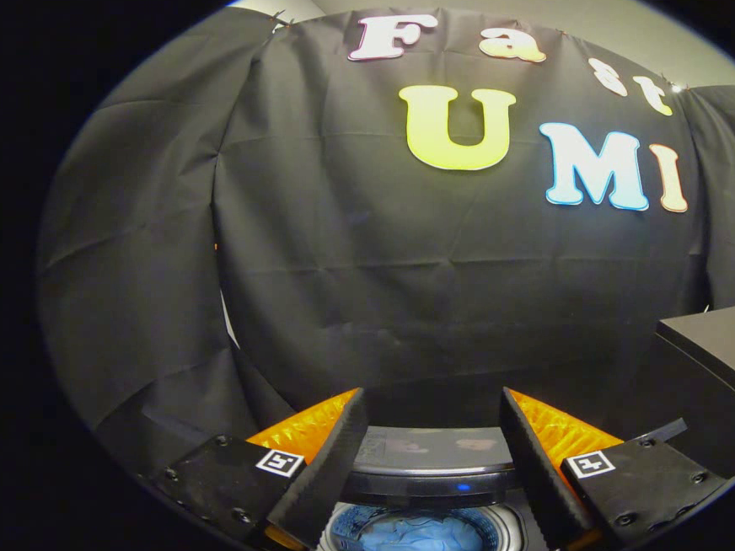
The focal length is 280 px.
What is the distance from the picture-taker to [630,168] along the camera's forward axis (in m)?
0.487

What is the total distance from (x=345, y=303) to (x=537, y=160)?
0.679 m

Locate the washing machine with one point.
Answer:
(434, 478)

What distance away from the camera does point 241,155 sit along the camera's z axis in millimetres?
579

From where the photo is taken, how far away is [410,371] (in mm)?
741

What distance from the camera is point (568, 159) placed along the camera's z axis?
558 mm

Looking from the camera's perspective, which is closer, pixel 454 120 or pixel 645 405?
pixel 645 405

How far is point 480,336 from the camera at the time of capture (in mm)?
697

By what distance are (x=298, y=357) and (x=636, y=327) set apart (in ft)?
3.542

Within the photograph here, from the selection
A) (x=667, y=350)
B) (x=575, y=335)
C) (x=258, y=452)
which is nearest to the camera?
(x=258, y=452)

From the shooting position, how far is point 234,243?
0.602 m

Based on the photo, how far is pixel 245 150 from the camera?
0.580 metres

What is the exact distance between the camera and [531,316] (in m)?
0.659

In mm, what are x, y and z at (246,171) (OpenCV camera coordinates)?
(-315, -286, 588)

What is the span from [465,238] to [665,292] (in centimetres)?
77.9

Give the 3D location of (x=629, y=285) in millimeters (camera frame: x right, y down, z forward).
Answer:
(787, 23, 562)

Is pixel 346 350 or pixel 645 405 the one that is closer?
pixel 645 405

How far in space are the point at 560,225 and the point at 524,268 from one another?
177mm
